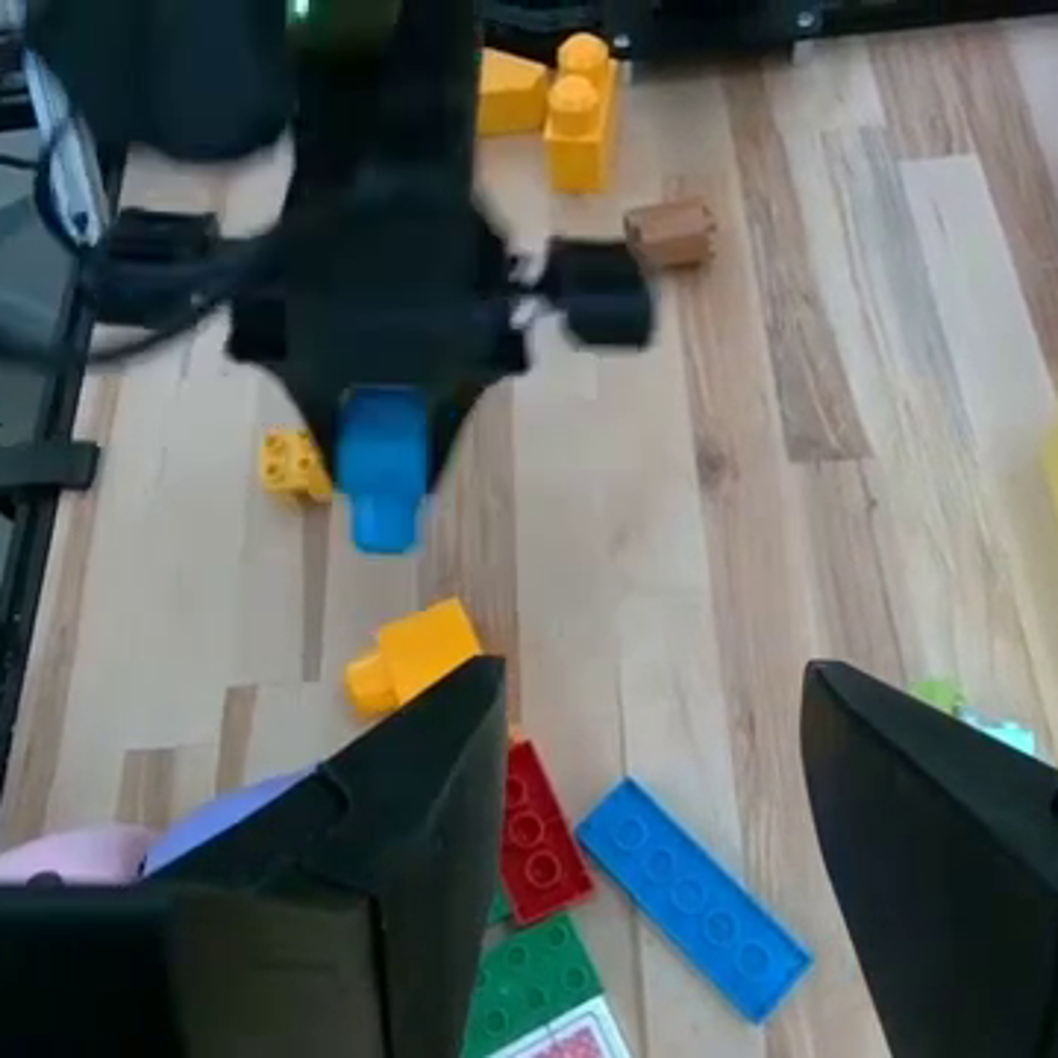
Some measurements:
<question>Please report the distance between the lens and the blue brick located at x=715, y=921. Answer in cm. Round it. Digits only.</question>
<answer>36</answer>
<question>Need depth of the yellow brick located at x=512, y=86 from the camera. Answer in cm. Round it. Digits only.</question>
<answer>54</answer>
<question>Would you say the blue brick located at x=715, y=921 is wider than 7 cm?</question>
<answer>No.</answer>
